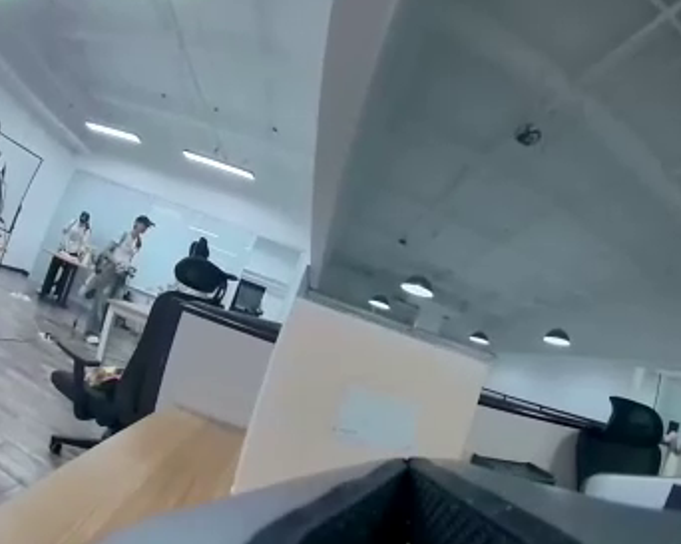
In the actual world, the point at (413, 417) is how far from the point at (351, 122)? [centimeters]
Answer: About 167.0 centimeters.
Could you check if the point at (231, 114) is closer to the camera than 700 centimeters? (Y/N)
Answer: Y.
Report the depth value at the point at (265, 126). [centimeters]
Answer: About 431.2 centimeters.
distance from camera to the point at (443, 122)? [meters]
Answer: About 2.848 meters.
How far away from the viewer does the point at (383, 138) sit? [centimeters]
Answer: About 342.5 centimeters.
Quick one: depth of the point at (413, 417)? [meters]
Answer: About 0.287 meters.
